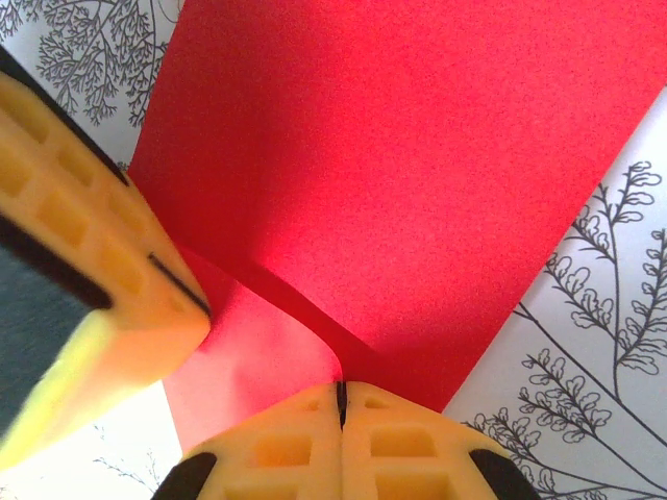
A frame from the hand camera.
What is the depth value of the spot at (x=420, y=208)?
The spot at (x=420, y=208) sits about 3.3 in away.
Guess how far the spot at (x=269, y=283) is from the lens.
I'd say 3.8 in.
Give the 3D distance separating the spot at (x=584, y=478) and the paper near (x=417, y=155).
Looks like 2.9 in.
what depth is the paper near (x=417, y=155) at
I'd say 3.2 in.
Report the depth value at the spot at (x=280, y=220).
Somewhere near 3.7 in.
